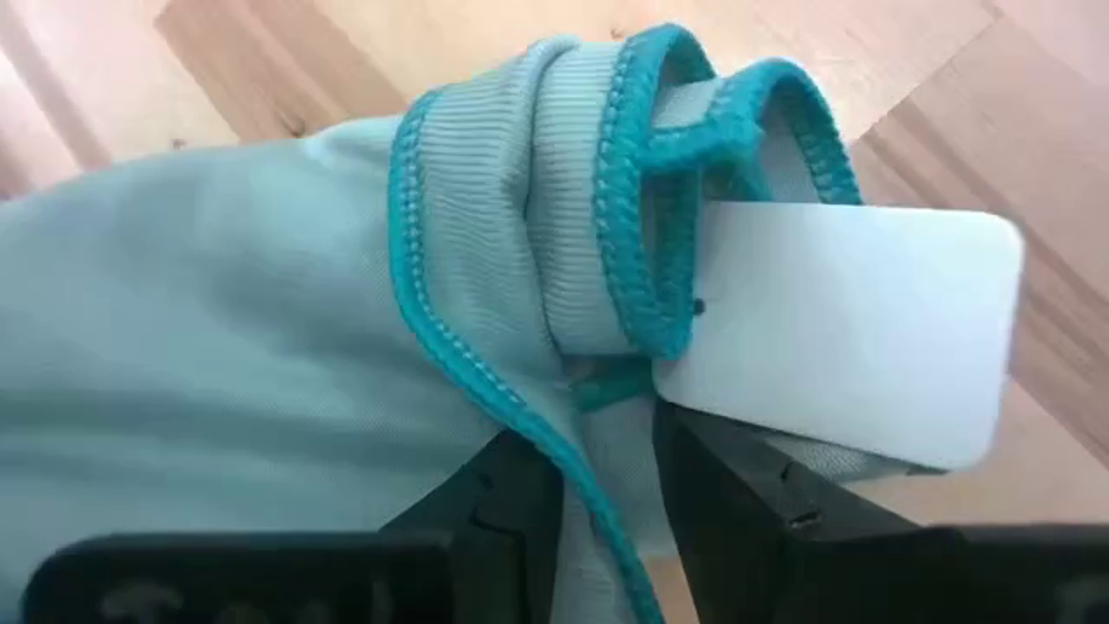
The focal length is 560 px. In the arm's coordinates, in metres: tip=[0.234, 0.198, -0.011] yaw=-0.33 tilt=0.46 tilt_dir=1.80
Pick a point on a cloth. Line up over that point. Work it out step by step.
Cloth: at (305, 305)
Where the gripper would land: (611, 410)
Offset right in the image ≈ -0.055 m
Offset up in the image ≈ 0.019 m
Image right, in the arm's axes = (cos(yaw), sin(yaw)) = (cos(-0.33), sin(-0.33)) = (0.946, -0.324)
Image up, in the arm's axes = (-sin(yaw), cos(yaw)) = (0.324, 0.946)
Move = offset right × image right + offset up × image up = -0.055 × (0.946, -0.324) + 0.019 × (0.324, 0.946) = (-0.046, 0.036) m
New position = tip + move = (0.234, 0.198) + (-0.046, 0.036) = (0.188, 0.234) m
Length of the move = √((-0.046)² + 0.036²) = 0.058 m
Lined up to begin with (within 0.02 m)? 0.058 ≥ 0.02, so no
